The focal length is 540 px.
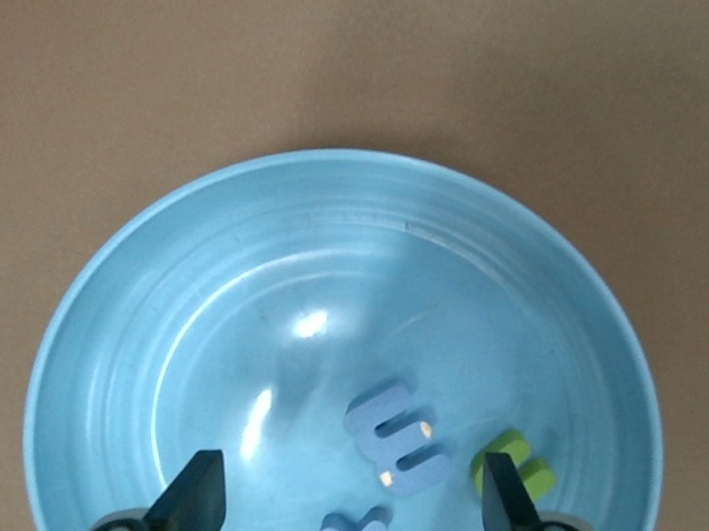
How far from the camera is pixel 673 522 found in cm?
18.4

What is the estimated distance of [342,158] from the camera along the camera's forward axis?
15.4 centimetres

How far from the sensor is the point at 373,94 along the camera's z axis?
178mm

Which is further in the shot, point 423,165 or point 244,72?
point 244,72

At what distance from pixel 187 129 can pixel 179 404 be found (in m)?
0.095

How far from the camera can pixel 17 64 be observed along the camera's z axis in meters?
0.188

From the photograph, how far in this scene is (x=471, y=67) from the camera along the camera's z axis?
0.174m

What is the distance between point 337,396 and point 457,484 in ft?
0.175

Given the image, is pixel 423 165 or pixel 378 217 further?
pixel 378 217

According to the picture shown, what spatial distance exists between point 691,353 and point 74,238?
0.717 ft

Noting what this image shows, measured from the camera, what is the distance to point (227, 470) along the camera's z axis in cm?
19.2

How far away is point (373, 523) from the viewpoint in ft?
0.614

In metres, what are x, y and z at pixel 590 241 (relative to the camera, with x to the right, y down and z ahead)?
(0.080, -0.008, 0.176)

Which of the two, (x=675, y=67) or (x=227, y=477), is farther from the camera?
(x=227, y=477)

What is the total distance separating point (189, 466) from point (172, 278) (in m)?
0.064

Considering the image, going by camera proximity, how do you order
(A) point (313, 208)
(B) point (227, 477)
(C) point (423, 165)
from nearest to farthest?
(C) point (423, 165), (A) point (313, 208), (B) point (227, 477)

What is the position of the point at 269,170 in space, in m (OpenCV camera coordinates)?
(-0.024, -0.027, 0.158)

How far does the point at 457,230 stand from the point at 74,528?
0.531 ft

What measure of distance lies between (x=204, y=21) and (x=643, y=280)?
16.9 centimetres

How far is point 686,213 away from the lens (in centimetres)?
17.2

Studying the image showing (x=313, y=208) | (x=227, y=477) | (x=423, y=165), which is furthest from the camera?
(x=227, y=477)

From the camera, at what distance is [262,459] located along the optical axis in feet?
0.625

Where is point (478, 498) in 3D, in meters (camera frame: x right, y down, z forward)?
(0.044, 0.083, 0.184)
